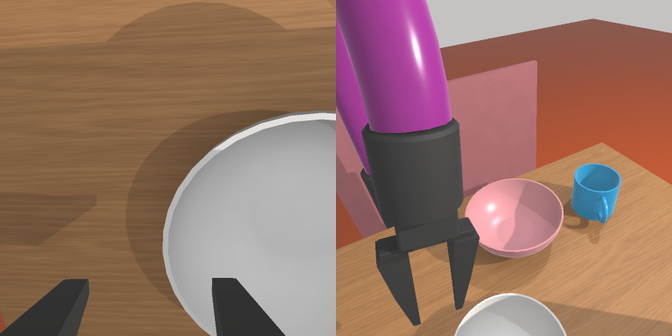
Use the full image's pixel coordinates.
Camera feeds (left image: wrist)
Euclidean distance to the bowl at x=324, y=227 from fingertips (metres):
0.160
